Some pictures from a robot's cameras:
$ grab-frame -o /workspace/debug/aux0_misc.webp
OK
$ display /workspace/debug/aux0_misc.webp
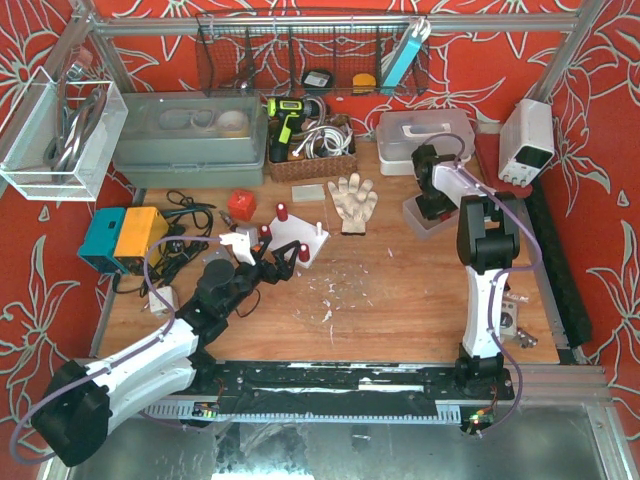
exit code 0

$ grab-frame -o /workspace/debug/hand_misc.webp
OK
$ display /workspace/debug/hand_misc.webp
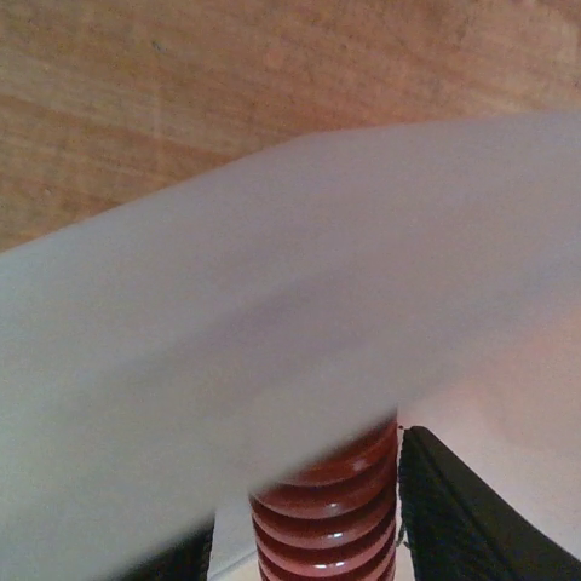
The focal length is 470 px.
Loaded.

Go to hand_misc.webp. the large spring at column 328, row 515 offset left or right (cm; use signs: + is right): +0.3
